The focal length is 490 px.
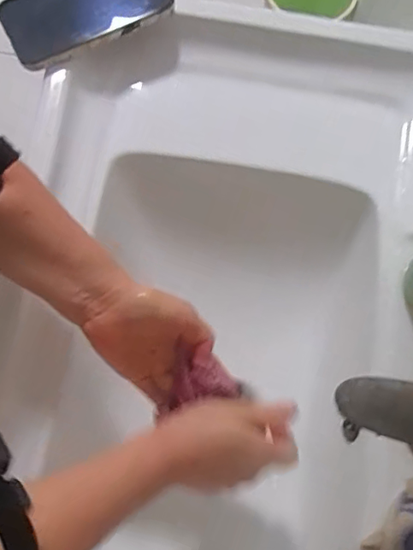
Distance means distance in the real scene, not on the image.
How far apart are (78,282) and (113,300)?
3.0 centimetres

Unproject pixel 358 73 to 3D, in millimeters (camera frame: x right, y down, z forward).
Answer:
(153, -201, 545)

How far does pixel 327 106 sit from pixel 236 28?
12.2 centimetres

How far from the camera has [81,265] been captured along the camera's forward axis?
1.229 ft

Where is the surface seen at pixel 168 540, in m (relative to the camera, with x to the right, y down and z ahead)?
(-0.040, 0.280, 0.485)

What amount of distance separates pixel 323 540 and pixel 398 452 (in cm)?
11.5

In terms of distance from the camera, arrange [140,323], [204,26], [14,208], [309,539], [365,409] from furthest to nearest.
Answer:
[204,26]
[309,539]
[140,323]
[14,208]
[365,409]

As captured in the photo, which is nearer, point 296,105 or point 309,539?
point 309,539

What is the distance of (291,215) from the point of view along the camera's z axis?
52.6 centimetres

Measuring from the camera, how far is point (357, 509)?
477 millimetres

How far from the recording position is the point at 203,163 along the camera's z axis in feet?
1.724

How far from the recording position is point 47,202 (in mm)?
364

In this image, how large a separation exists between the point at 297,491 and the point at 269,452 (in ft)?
0.452

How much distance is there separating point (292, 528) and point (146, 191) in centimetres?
38.0

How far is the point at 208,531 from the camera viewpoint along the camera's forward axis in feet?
1.623

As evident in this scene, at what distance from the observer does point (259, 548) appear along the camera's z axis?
1.572 ft

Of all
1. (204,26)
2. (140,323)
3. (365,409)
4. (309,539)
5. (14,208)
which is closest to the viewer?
(365,409)

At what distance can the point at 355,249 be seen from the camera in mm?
513

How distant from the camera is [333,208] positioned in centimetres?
52.0

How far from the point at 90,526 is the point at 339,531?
10.78 inches

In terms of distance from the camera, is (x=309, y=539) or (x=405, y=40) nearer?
(x=309, y=539)

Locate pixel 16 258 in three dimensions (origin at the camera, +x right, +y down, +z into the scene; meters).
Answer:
(-0.141, -0.010, 0.359)
